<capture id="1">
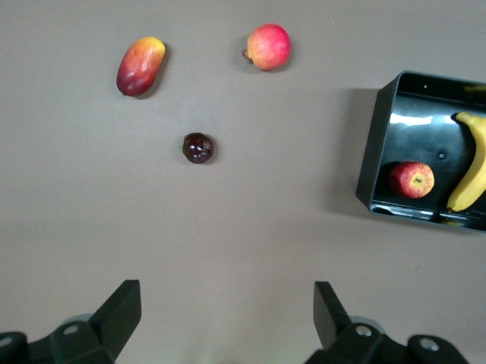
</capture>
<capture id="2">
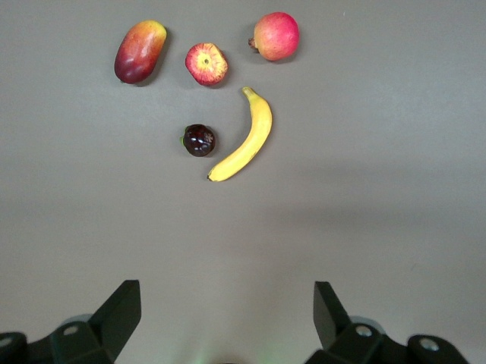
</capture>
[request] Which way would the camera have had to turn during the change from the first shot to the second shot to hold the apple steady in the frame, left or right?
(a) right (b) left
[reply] b
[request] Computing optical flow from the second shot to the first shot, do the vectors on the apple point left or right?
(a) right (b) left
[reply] a
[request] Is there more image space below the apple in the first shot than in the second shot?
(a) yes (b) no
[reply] b
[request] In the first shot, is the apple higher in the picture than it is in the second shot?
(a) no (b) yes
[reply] a
